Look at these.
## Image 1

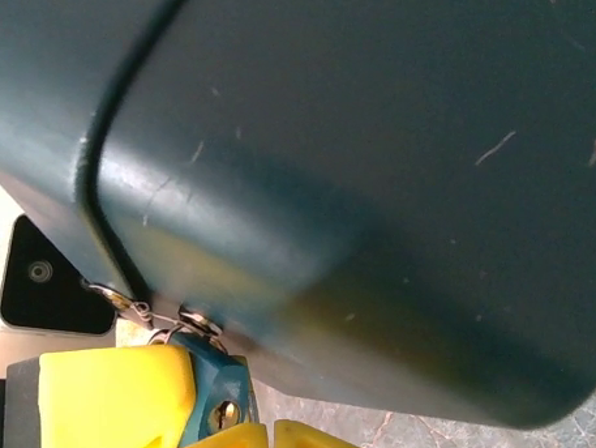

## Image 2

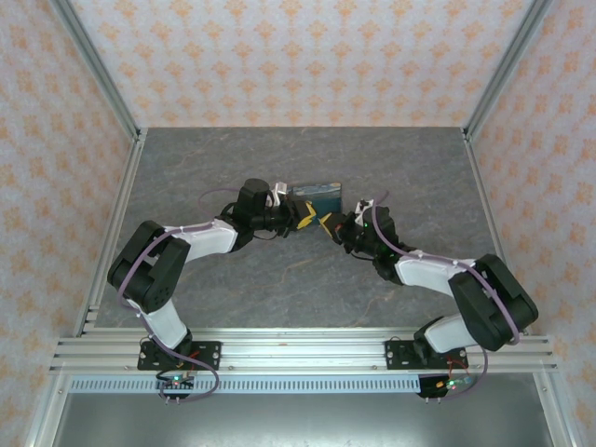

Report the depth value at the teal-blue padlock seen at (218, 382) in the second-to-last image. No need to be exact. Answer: 11 centimeters
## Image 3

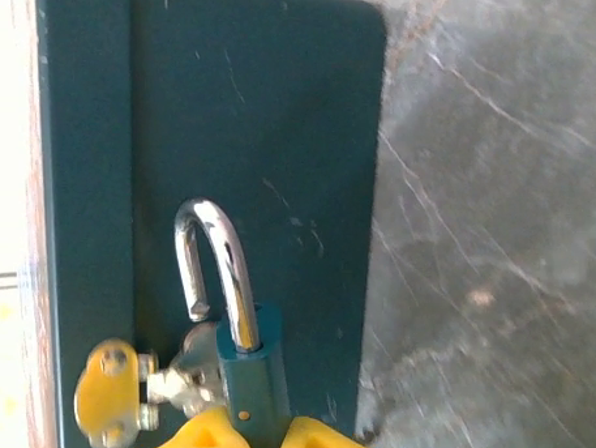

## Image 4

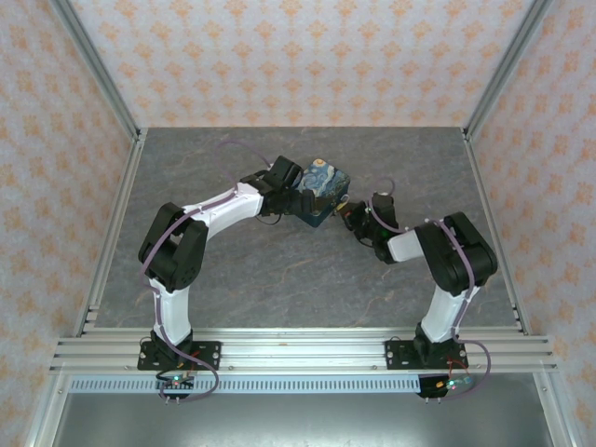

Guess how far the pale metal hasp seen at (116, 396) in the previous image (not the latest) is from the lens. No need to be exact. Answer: 9 centimeters
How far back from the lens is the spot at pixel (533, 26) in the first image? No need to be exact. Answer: 6 centimeters
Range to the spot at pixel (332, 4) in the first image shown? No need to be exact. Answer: 6 centimeters
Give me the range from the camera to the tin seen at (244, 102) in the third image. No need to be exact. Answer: 10 centimeters
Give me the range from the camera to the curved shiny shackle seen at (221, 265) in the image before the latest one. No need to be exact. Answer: 8 centimeters
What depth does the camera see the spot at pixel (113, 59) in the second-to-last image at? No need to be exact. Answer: 9 centimeters
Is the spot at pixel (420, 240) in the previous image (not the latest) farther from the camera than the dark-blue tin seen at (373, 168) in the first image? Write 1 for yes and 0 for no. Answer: 1
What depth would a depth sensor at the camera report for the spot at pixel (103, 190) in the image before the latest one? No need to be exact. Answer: 9 centimeters
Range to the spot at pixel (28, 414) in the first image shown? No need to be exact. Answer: 12 centimeters
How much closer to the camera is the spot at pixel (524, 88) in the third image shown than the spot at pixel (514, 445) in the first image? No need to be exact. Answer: 10 centimeters
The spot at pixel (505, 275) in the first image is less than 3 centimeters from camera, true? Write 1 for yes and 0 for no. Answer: 0
